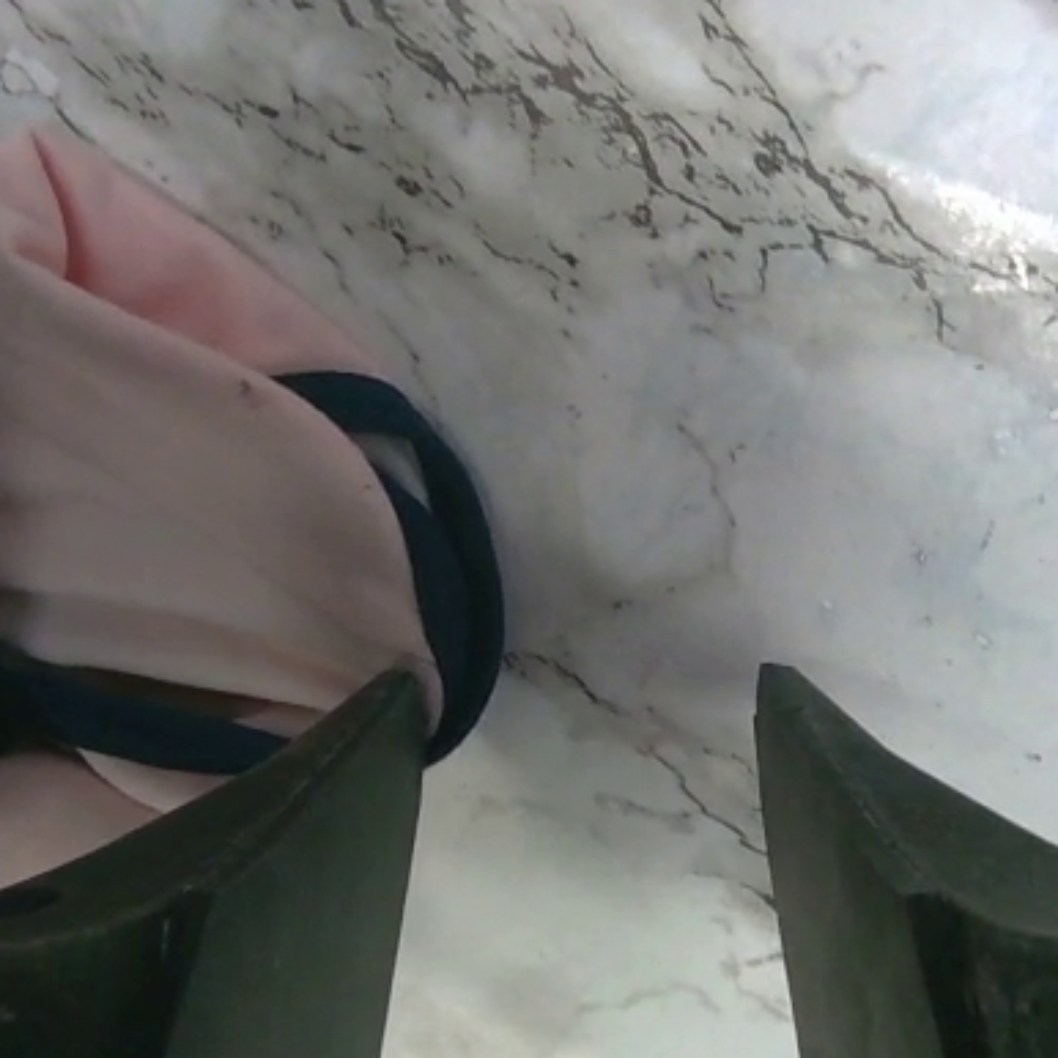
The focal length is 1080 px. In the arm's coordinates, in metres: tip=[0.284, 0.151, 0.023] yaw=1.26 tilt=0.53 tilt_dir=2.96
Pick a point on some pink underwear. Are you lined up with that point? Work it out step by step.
Pink underwear: at (75, 472)
Where the gripper would land: (592, 660)
Offset right in the image ≈ -0.067 m
Offset up in the image ≈ 0.031 m
Image right, in the arm's axes = (cos(yaw), sin(yaw)) = (cos(1.26), sin(1.26)) = (0.306, 0.952)
Image up, in the arm's axes = (-sin(yaw), cos(yaw)) = (-0.952, 0.306)
Move = offset right * image right + offset up * image up = -0.067 * (0.306, 0.952) + 0.031 * (-0.952, 0.306) = (-0.050, -0.054) m
Target = tip + move = (0.284, 0.151) + (-0.050, -0.054) = (0.234, 0.097) m
Distance to move = sqrt((-0.050)^2 + (-0.054)^2) = 0.074 m
Lined up (within 0.02 m)? 0.074 >= 0.02, so no
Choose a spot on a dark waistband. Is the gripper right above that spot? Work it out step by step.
Dark waistband: at (453, 574)
Where the gripper would land: (592, 660)
Offset right in the image ≈ -0.018 m
Offset up in the image ≈ 0.015 m
Image right, in the arm's axes = (cos(yaw), sin(yaw)) = (cos(1.26), sin(1.26)) = (0.306, 0.952)
Image up, in the arm's axes = (-sin(yaw), cos(yaw)) = (-0.952, 0.306)
Move = offset right * image right + offset up * image up = -0.018 * (0.306, 0.952) + 0.015 * (-0.952, 0.306) = (-0.020, -0.013) m
Target = tip + move = (0.284, 0.151) + (-0.020, -0.013) = (0.264, 0.138) m
Distance to move = sqrt((-0.020)^2 + (-0.013)^2) = 0.024 m
Lined up (within 0.02 m)? 0.024 >= 0.02, so no
